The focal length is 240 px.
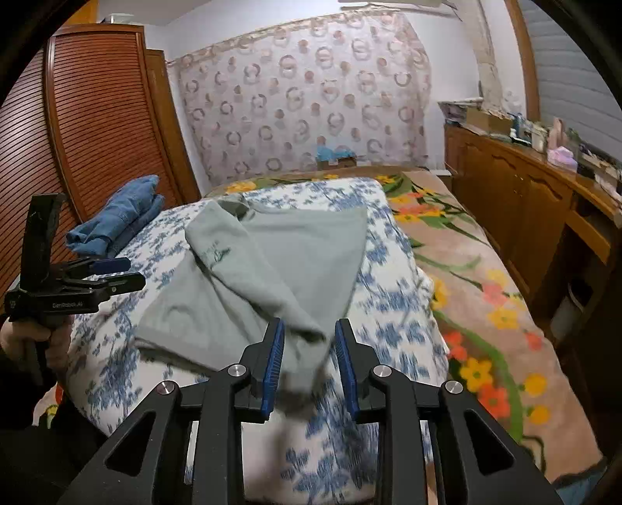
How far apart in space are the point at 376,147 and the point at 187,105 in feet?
6.127

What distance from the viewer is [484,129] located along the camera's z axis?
45.29 inches

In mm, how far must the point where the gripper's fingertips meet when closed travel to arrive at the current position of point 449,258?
630

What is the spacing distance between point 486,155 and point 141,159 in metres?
2.077

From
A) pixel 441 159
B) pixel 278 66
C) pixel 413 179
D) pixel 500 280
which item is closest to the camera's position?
pixel 500 280

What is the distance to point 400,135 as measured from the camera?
5.882 feet

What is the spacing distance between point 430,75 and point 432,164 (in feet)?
2.860

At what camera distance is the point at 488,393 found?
315 millimetres

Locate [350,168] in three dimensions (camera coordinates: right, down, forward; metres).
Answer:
(0.253, -0.627, 1.459)

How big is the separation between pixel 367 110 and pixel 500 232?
55.78 inches

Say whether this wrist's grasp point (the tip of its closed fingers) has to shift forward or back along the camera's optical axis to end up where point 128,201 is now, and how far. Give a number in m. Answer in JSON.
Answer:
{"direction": "forward", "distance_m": 0.230}

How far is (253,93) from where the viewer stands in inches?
67.25

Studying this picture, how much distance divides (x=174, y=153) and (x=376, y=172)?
49.76 inches

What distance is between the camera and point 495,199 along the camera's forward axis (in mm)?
1184

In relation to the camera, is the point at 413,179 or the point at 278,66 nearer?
the point at 413,179

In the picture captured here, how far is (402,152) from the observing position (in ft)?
6.160

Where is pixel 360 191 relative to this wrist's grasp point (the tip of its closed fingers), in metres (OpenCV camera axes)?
(0.090, -0.174, 0.299)

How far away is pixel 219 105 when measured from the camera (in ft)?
5.835

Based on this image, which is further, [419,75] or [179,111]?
[179,111]

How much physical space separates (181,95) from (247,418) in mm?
2687

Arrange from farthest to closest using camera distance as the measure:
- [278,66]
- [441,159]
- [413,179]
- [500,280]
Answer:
[441,159] > [278,66] > [413,179] > [500,280]

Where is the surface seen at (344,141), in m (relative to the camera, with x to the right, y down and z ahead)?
(0.292, -1.088, 1.921)

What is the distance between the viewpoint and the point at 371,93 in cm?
160.7

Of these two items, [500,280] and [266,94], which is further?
[266,94]

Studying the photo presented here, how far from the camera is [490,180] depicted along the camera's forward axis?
119.9 centimetres

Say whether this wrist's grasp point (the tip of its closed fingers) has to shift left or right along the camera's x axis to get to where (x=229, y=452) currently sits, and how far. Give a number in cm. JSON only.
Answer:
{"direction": "left", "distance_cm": 2.2}

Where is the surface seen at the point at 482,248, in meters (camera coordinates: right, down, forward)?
(0.544, -0.056, 0.633)
